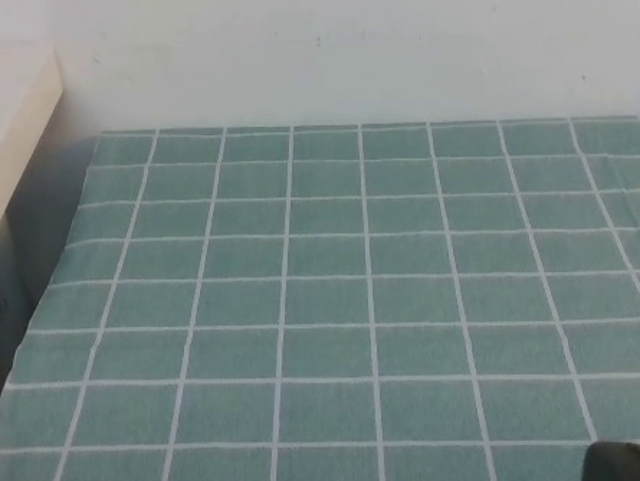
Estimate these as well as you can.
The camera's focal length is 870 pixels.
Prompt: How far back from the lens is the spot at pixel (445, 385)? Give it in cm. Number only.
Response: 41.6

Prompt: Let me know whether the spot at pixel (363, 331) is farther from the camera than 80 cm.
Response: No

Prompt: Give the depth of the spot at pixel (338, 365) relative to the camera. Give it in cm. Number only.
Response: 42.9

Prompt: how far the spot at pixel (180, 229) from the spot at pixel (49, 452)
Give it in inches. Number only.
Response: 6.7

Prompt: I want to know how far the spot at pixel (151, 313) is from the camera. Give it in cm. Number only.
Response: 46.3

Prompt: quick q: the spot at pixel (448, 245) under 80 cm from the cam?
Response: Yes

